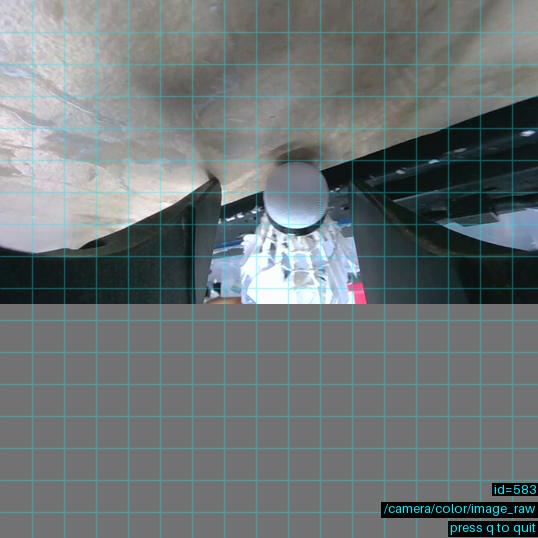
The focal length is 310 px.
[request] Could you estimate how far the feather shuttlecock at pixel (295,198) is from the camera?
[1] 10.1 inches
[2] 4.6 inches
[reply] 2
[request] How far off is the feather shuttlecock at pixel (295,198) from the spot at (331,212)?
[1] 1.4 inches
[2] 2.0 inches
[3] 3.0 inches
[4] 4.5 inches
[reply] 3
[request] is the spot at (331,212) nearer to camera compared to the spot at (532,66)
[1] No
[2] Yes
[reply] 1
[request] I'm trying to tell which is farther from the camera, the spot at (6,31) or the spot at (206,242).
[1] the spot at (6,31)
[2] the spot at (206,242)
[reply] 2
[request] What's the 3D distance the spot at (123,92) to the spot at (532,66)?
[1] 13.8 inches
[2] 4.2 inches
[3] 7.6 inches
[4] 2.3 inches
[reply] 2
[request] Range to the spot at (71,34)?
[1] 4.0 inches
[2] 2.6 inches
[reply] 2
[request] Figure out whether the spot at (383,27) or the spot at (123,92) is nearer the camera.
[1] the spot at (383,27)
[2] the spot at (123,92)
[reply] 1
